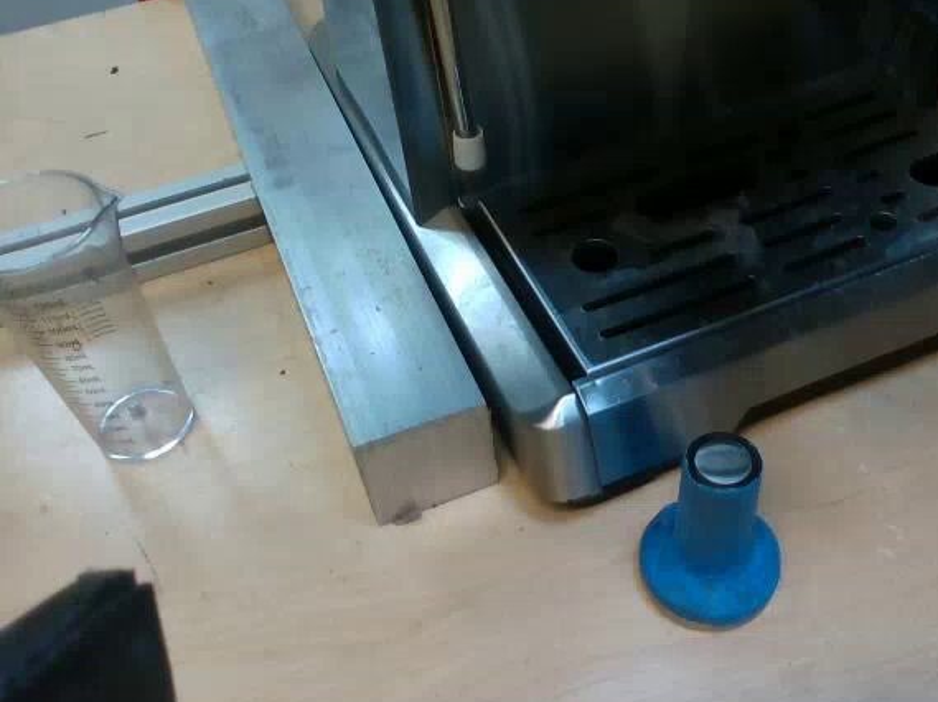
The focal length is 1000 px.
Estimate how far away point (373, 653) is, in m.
0.36
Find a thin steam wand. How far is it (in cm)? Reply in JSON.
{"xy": [462, 101], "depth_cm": 38.6}
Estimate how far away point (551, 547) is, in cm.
38.3
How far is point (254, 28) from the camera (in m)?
0.54
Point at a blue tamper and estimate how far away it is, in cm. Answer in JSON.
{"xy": [712, 533], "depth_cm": 33.0}
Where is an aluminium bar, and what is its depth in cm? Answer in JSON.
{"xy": [355, 299], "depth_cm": 40.4}
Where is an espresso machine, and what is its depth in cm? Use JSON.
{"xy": [693, 183], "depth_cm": 42.6}
